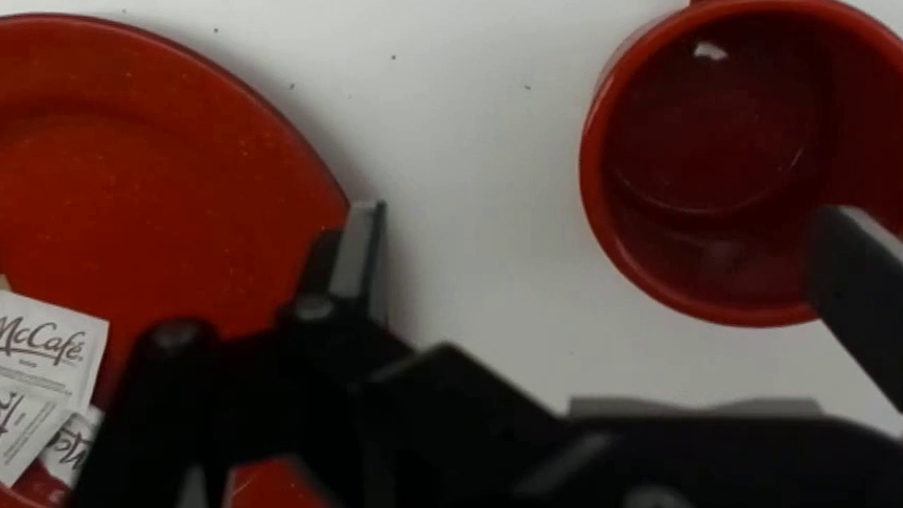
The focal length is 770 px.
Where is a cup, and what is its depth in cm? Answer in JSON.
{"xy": [765, 118], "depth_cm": 26.9}
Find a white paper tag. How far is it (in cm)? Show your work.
Position in the image: (31, 343)
Edges: (19, 391), (44, 303)
Size in the image = √((44 - 19)² + (391 - 303)²) = 91 px
True size ≈ 3.9 cm
Depth = focal length × true size / size in the image = 770 × 3.9 / 91 = 33.0 cm
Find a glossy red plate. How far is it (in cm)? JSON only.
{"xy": [147, 197], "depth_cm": 32.0}
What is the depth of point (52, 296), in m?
0.336
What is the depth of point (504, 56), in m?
0.289
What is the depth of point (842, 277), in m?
0.148
